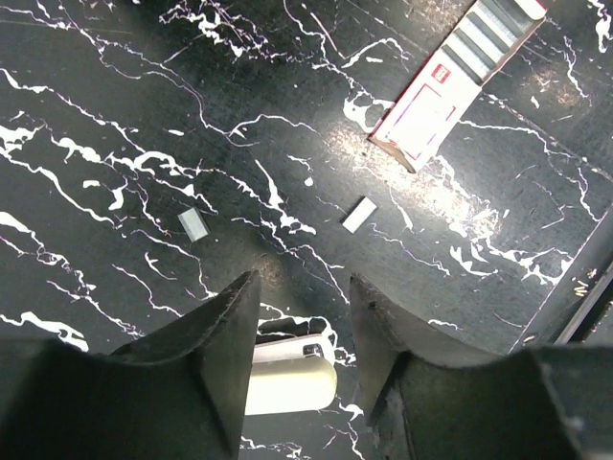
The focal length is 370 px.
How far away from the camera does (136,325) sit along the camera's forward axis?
271 mm

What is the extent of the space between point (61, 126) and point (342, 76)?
7.53 inches

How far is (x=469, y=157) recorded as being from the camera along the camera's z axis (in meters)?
0.258

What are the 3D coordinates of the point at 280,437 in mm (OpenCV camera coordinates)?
(-21, 158, 287)

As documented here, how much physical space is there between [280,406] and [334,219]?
0.413 ft

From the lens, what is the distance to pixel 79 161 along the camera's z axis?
252mm

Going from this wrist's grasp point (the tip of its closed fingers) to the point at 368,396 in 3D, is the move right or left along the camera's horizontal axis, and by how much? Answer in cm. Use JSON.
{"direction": "right", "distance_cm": 2.0}

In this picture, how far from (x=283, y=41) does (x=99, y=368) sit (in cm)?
24.6

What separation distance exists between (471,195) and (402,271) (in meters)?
0.072

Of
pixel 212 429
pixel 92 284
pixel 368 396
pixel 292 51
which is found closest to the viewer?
pixel 212 429

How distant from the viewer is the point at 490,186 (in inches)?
10.30

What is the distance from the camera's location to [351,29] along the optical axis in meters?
0.243

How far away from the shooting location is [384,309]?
0.343ft

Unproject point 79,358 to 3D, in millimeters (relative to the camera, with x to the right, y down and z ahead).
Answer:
(-25, 13, 40)

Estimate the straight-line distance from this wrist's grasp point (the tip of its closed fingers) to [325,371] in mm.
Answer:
100

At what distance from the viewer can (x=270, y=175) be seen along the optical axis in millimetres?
257

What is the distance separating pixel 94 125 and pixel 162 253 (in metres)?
0.097

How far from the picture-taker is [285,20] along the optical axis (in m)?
0.241

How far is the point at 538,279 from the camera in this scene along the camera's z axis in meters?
0.273

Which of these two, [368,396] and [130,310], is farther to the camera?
[130,310]

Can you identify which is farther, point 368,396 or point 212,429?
point 368,396

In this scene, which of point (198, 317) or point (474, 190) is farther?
point (474, 190)

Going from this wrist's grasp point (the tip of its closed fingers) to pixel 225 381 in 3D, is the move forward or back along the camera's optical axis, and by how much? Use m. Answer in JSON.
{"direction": "back", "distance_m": 0.054}

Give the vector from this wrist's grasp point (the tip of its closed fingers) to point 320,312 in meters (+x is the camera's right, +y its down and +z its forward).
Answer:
(0.011, 0.039, 0.124)

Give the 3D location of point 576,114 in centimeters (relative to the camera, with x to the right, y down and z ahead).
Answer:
(18.5, -8.2, 25.5)

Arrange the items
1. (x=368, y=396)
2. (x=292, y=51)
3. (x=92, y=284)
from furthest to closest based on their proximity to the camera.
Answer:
(x=92, y=284), (x=292, y=51), (x=368, y=396)

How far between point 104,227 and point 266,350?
0.143 meters
